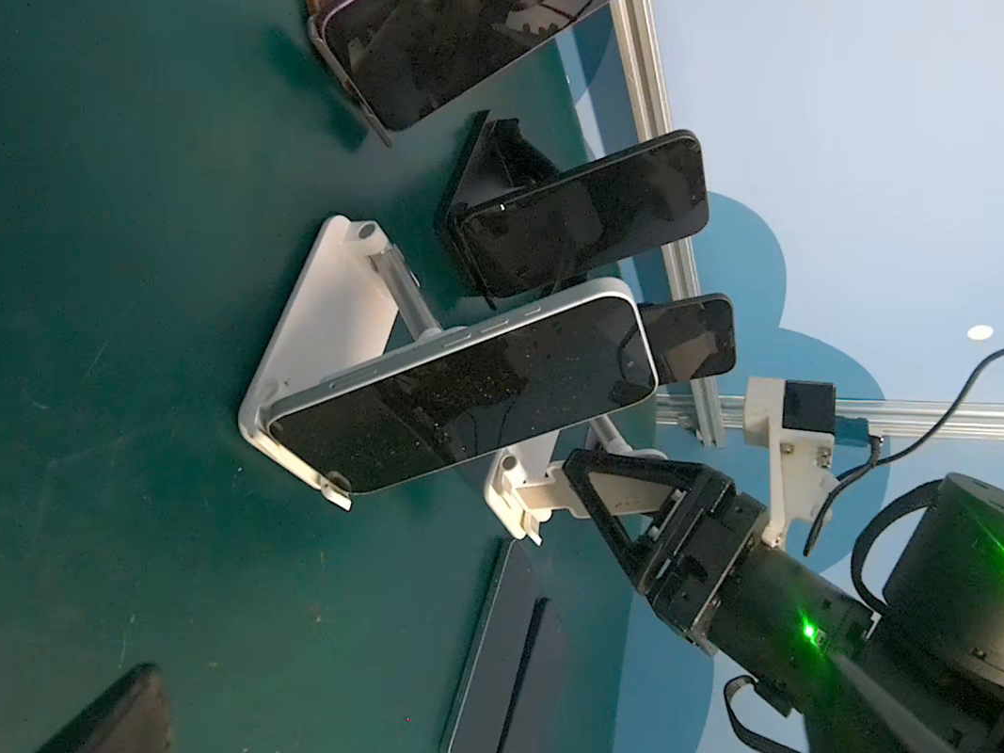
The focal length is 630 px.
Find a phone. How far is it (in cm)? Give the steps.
Location: (523, 375)
Edge pixels: (295, 454), (642, 332)
Apparent size = √((642 - 295)² + (454 - 332)²) = 368 px
Actual size ≈ 14.4 cm
Distance = focal length · actual size / apparent size = 630 · 14.4 / 368 = 24.7 cm
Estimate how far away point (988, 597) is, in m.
0.225
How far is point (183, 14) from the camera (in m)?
0.226
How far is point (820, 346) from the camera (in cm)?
81.6
